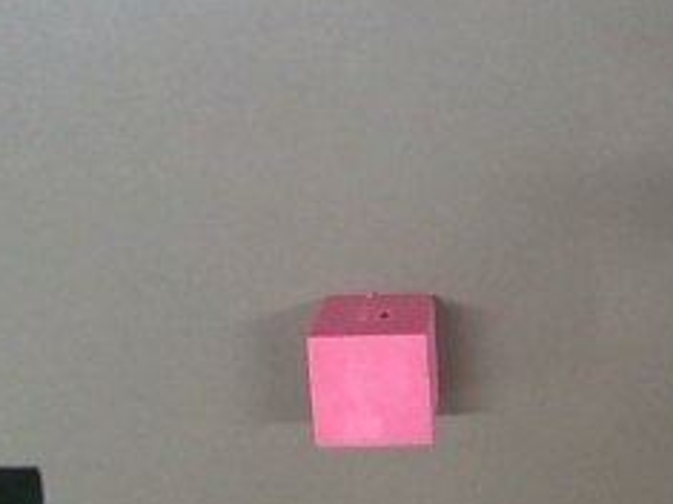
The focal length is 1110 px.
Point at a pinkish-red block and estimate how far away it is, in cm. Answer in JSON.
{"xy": [368, 339], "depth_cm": 54.8}
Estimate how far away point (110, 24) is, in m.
0.584
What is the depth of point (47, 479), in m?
0.631
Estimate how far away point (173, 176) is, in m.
0.598
